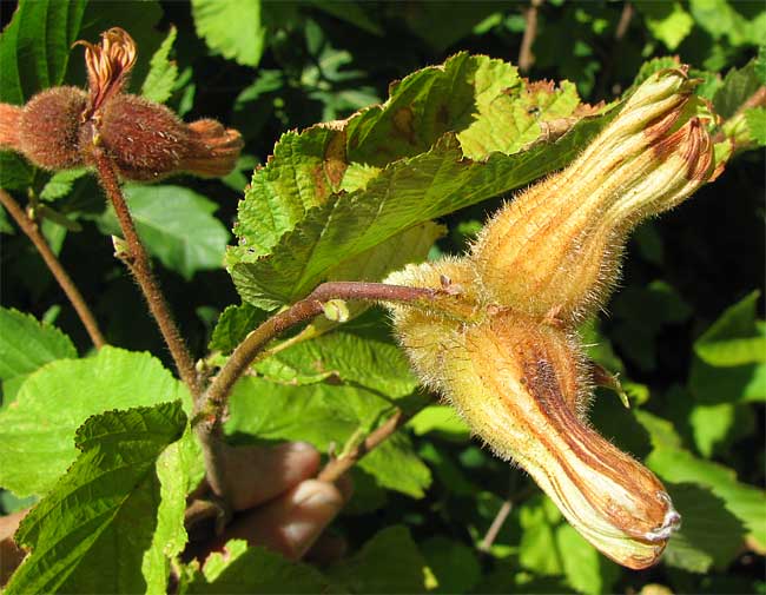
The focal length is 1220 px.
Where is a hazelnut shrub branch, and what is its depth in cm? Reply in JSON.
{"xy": [269, 334], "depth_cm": 26.1}
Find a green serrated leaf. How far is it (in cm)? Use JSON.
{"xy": [389, 211], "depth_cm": 24.7}
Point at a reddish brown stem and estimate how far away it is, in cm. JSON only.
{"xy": [145, 273], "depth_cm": 28.3}
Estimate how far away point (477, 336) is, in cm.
24.3
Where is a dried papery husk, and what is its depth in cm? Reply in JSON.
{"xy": [595, 206], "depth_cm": 24.4}
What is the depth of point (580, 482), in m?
0.23
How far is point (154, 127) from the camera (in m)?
0.29
